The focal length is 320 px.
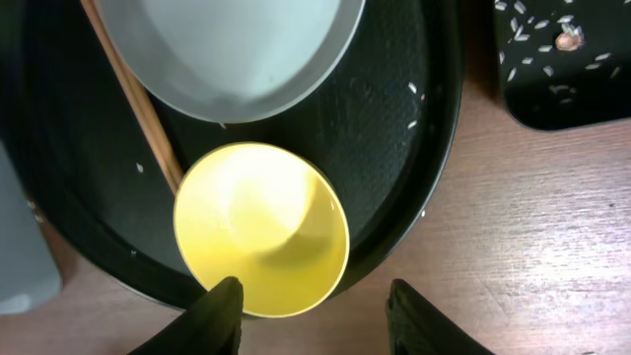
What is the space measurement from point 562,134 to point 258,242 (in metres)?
0.225

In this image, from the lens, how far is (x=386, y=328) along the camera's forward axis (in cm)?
26.4

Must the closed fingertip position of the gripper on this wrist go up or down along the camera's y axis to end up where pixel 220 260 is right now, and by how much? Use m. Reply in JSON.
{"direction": "down", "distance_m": 0.029}

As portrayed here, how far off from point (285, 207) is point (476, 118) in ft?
0.486

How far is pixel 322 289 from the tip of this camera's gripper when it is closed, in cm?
12.4

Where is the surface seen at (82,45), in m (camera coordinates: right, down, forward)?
(-0.185, -0.105, 0.254)

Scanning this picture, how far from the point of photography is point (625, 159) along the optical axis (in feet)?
0.652

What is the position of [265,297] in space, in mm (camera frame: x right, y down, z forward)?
(-34, 87, 232)

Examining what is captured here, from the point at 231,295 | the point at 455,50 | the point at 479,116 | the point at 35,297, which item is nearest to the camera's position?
the point at 231,295

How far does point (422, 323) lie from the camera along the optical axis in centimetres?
6.7

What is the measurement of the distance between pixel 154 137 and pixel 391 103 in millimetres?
185

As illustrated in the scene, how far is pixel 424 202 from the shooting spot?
208 millimetres

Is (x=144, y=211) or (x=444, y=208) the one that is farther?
(x=144, y=211)

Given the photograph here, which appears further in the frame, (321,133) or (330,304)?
(330,304)

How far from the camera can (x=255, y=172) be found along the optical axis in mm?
239

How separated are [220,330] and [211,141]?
0.193m

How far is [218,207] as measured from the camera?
242 millimetres

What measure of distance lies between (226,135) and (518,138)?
0.205 m

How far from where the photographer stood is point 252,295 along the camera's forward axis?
23.3cm

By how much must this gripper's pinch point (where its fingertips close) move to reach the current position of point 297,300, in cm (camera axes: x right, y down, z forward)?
(-1.0, 5.1, 12.7)

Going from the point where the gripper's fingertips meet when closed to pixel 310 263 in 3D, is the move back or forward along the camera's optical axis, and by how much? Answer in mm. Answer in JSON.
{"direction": "forward", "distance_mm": 144}

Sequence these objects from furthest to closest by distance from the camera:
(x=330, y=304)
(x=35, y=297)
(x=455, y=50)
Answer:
(x=35, y=297) → (x=330, y=304) → (x=455, y=50)

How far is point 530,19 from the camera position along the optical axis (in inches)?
7.36

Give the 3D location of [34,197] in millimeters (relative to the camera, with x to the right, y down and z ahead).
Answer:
(-247, 19, 280)

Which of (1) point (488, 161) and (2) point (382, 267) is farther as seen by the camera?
(2) point (382, 267)

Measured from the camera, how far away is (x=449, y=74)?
0.190 m

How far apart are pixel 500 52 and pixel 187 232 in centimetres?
23.5
